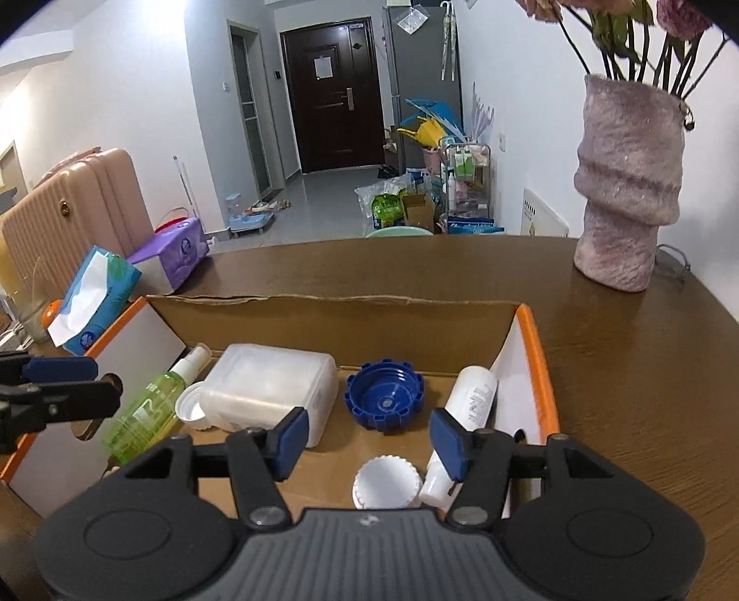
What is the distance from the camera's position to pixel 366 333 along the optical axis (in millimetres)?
244

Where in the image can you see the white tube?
(467,416)

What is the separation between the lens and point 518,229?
4.348ft

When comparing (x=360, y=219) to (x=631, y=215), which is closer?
(x=631, y=215)

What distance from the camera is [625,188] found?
0.824ft

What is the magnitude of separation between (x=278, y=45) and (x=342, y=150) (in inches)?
70.16

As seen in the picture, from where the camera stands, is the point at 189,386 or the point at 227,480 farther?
the point at 189,386

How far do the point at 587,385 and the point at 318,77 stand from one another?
467.5 centimetres

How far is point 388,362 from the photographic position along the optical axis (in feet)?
0.794

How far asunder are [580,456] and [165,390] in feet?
0.894

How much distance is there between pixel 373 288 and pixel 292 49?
4649mm

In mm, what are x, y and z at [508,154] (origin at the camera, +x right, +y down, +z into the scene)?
(628, -818, 1324)

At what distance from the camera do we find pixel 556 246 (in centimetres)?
41.8

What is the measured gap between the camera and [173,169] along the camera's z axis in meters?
2.206

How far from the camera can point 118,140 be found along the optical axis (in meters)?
1.974

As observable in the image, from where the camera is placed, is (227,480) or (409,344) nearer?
(227,480)

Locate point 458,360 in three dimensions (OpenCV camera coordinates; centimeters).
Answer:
(6.3, 1.9, 24.1)

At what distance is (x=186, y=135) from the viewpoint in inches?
80.12
